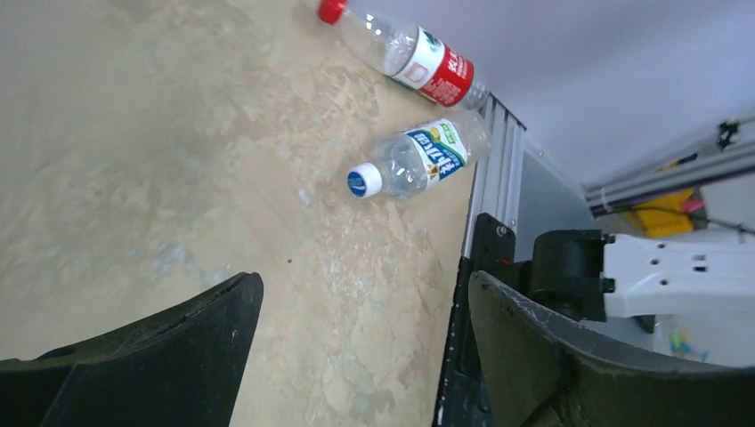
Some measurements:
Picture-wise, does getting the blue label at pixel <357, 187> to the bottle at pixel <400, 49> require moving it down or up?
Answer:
Up
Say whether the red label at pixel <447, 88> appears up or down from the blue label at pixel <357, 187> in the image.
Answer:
Up
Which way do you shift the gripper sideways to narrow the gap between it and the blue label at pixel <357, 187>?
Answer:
Left
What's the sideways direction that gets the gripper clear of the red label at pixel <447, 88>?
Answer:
Left
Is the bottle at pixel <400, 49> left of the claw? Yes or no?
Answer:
No
